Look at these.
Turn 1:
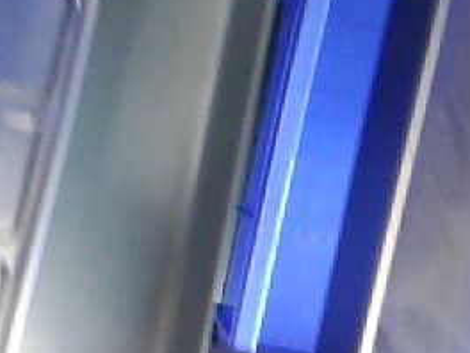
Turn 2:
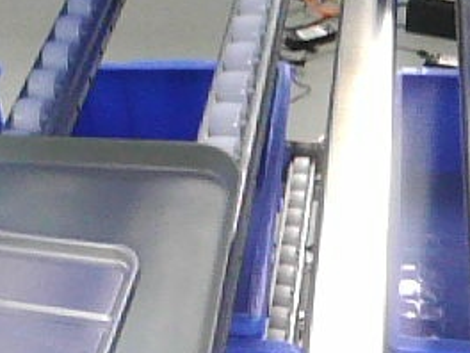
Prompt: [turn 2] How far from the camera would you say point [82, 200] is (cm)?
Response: 53.0cm

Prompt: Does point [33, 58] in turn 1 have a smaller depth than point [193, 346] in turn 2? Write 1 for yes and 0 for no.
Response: 1

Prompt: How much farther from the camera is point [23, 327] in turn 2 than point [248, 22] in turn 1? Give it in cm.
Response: 19.9cm

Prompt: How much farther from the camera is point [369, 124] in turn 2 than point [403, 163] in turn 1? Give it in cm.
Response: 31.2cm

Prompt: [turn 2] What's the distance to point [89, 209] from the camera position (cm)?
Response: 52.3cm

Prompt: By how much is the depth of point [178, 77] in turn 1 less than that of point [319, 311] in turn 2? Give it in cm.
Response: 18.8cm

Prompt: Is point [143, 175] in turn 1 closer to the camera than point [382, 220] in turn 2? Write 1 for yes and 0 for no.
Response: 1

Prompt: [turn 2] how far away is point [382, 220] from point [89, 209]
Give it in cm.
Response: 16.8cm

